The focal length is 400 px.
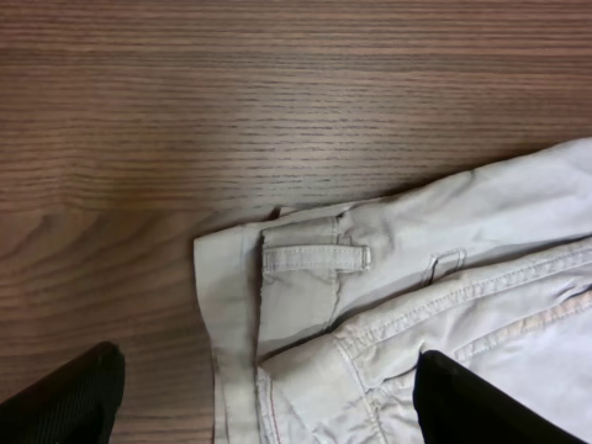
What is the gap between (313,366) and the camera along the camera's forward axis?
218 millimetres

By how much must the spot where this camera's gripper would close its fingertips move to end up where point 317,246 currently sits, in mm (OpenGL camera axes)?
(18, 21, -129)

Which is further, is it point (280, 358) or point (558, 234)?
point (558, 234)

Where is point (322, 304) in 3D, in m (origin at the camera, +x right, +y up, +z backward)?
(0.015, -0.046, -0.226)

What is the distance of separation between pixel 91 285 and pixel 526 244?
0.256 m

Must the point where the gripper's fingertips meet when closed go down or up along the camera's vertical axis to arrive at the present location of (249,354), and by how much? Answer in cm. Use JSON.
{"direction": "down", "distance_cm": 4.7}

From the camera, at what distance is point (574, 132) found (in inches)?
10.50

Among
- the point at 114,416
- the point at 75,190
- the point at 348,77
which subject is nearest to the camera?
the point at 114,416

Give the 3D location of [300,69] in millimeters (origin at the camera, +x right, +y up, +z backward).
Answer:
(2, 89, -234)

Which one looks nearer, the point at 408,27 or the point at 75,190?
the point at 75,190

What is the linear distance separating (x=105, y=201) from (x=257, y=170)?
89 mm

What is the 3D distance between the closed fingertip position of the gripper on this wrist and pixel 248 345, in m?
0.154

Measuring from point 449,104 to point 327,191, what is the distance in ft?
0.306

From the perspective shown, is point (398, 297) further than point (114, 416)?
Yes

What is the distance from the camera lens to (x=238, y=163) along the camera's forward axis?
0.233m

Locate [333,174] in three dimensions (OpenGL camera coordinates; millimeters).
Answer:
(22, 28, -243)

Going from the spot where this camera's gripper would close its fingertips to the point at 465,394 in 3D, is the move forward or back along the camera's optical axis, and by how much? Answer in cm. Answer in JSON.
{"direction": "back", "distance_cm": 2.0}

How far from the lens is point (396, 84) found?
245mm

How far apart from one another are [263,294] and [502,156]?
17.4cm

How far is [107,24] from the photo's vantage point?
0.215 meters

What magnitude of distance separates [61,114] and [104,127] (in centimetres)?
2.4

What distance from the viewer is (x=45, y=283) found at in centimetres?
22.0

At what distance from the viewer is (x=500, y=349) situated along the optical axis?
241 mm

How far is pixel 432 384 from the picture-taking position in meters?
0.088

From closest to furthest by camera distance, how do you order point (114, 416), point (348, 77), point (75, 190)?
point (114, 416) < point (75, 190) < point (348, 77)

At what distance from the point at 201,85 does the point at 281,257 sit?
10.8cm

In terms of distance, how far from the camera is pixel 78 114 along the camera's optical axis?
0.216 m
